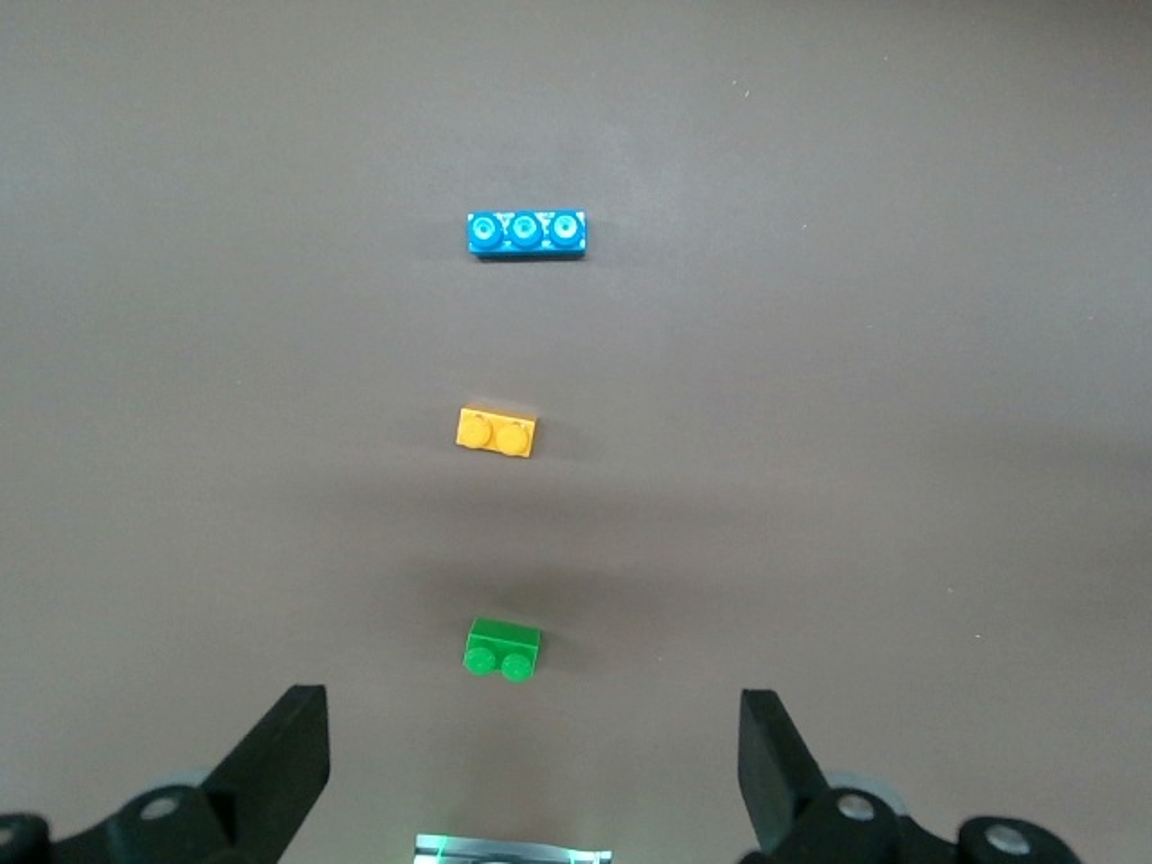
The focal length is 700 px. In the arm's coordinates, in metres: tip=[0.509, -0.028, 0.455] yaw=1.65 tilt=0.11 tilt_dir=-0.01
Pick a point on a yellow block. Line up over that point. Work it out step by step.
Yellow block: at (506, 432)
Going straight down, the gripper lands at: (574, 409)
Gap right in the image: about -0.055 m
Gap up in the image: about -0.011 m
Image right, in the arm's axes = (cos(yaw), sin(yaw)) = (cos(1.65), sin(1.65)) = (-0.079, 0.997)
Image up, in the arm's axes = (-sin(yaw), cos(yaw)) = (-0.997, -0.079)
Move = gap right * image right + gap up * image up = -0.055 * (-0.079, 0.997) + (-0.011) * (-0.997, -0.079) = (0.015, -0.054) m
Goal = tip + move = (0.509, -0.028) + (0.015, -0.054) = (0.524, -0.082) m
Length of the move = sqrt(0.015^2 + (-0.054)^2) = 0.056 m
Already lined up (within 0.02 m)? 0.056 >= 0.02, so no
